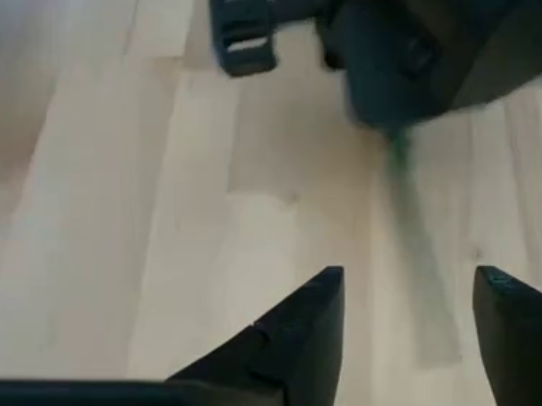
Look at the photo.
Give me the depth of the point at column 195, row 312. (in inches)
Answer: 11.5 inches
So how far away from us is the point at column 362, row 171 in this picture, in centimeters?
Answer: 31.0 centimeters
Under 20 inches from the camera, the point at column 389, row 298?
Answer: Yes
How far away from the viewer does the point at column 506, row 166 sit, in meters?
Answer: 0.293 meters
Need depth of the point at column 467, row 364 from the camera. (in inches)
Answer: 9.8 inches
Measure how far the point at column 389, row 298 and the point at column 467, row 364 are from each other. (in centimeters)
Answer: 5.8 centimeters
